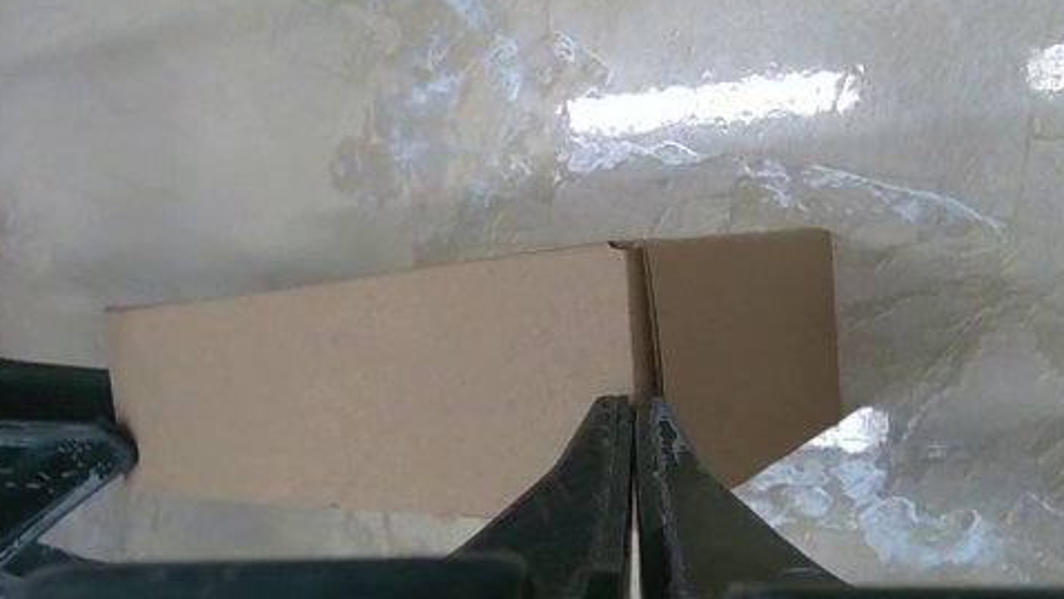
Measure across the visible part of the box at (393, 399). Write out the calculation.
Real size: about 18.7 cm
Endpoints: (137, 434), (834, 340)
Size in the image = sqrt((834 - 137)^2 + (434 - 340)^2) = 703 px
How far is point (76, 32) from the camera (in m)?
0.407
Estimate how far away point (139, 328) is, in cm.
23.1
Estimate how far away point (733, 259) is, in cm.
17.2
